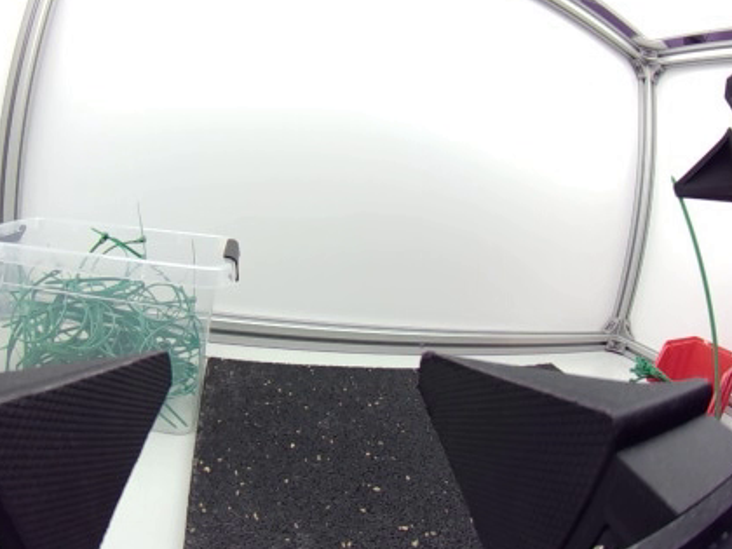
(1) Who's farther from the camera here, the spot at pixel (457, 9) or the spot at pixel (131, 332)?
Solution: the spot at pixel (457, 9)
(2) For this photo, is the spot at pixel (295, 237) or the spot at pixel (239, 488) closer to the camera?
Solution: the spot at pixel (239, 488)
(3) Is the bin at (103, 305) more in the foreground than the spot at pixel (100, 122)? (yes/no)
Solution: yes
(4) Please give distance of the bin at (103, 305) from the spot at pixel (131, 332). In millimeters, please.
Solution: 33 millimetres
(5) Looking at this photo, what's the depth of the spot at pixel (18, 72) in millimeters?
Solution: 363 millimetres
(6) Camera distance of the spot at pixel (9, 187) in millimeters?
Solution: 410 millimetres
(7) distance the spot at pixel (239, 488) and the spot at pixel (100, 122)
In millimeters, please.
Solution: 550 millimetres
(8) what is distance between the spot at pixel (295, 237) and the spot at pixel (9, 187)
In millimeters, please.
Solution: 479 millimetres
